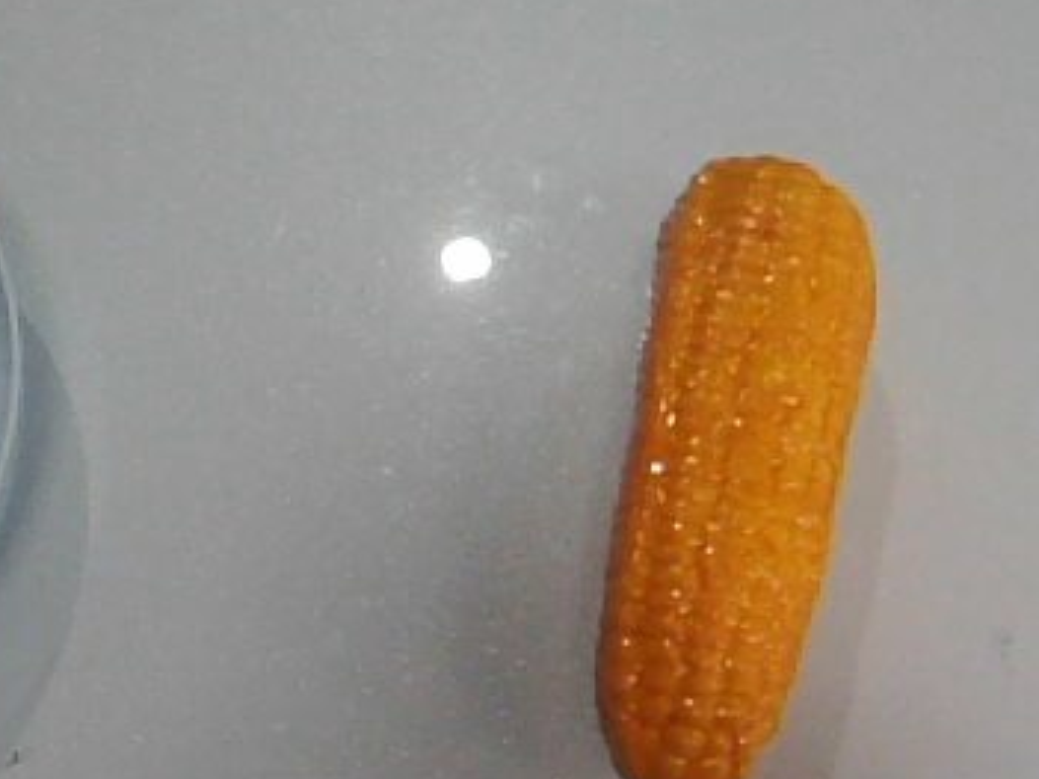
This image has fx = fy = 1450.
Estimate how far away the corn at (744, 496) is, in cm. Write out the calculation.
Actual span ≈ 4.0 cm
Endpoints: (625, 478), (832, 511)
Span in pixels = √((832 − 625)² + (511 − 478)²) = 210 px
Distance from the camera = focal length × actual span / span in pixels = 1450 × 4.0 / 210 = 27.6 cm
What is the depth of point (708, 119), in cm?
34.3
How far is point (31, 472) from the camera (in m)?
0.311
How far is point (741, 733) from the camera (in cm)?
26.1
